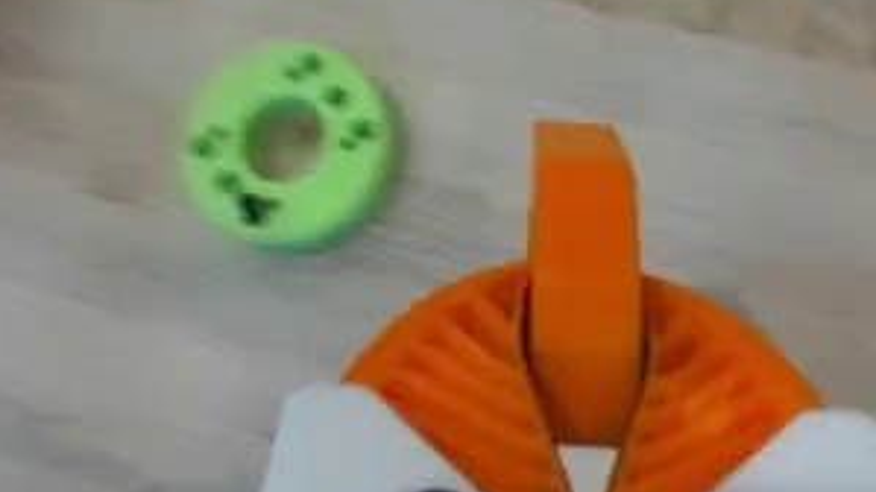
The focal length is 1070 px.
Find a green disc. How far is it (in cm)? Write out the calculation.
Position in the image: (294, 86)
Edges: (187, 120), (392, 171)
Size in pixels = sqrt((392 - 187)^2 + (171 - 120)^2) = 211 px
Actual size ≈ 9.2 cm
Distance from the camera = focal length * actual size / size in pixels = 1070 * 9.2 / 211 = 46.7 cm
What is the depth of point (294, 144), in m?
0.46
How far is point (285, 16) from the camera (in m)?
0.48
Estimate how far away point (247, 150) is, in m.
0.46
